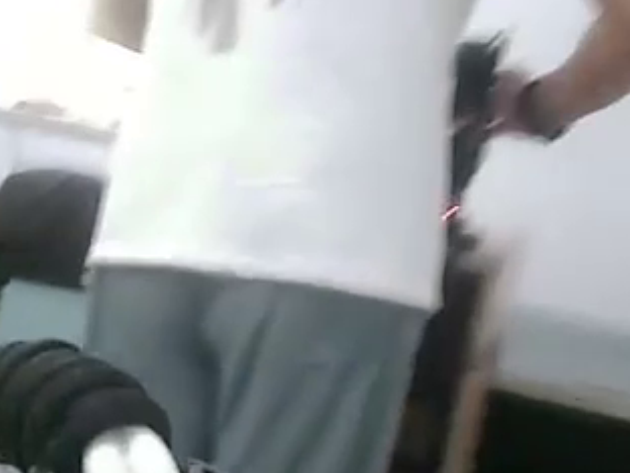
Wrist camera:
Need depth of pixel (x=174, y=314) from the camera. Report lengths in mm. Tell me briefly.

Approximately 850 mm.

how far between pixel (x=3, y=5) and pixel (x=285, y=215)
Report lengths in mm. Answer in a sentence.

It's about 1707 mm.

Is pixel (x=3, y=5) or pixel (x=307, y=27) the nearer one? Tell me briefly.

pixel (x=307, y=27)

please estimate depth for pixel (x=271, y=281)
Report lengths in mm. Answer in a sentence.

Its depth is about 805 mm.

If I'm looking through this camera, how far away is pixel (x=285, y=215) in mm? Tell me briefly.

803 mm or so.

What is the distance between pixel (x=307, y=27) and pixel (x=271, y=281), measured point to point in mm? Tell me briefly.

Looks like 216 mm.

